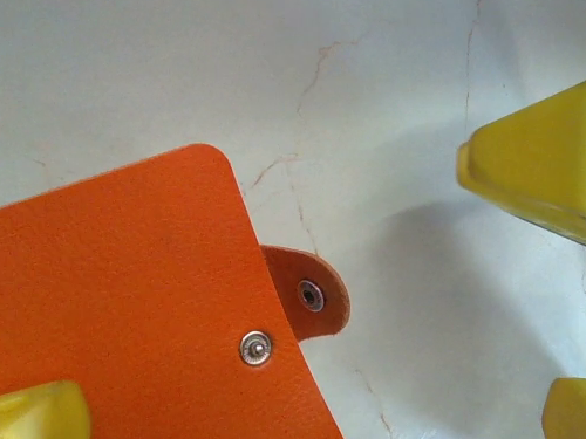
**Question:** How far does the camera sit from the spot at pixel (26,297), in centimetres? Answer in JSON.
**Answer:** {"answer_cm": 9.4}

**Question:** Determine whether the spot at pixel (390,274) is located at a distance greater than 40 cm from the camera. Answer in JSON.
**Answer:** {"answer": false}

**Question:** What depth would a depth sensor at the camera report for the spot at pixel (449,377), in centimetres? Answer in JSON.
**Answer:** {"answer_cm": 21.0}

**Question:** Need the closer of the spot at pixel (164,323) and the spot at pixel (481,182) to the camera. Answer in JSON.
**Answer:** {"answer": "spot at pixel (164,323)"}

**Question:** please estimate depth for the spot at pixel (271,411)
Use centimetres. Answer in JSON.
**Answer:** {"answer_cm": 10.7}

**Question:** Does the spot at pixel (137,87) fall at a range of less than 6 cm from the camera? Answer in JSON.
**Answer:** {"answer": false}

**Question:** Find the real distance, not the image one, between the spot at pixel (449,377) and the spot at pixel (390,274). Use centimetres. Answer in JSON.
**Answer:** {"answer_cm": 6.5}

